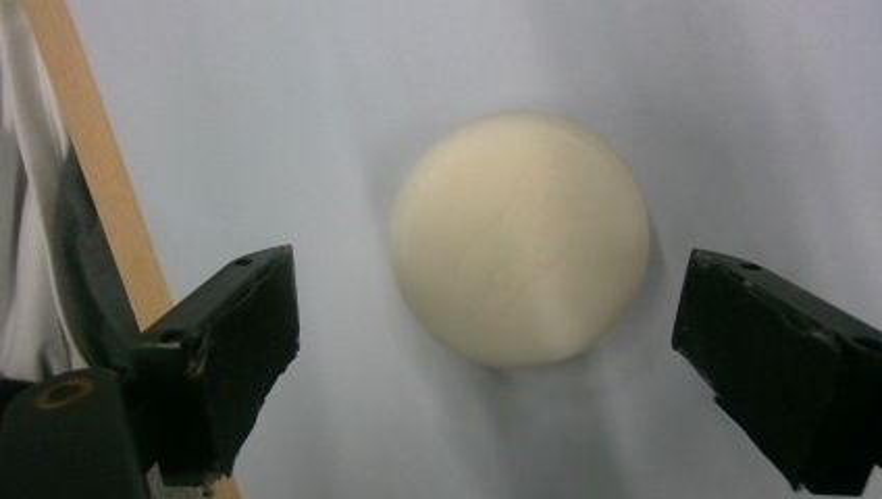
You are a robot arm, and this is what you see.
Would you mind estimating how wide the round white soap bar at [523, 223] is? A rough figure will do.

Around 6 cm.

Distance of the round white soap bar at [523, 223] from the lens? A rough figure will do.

Around 11 cm.

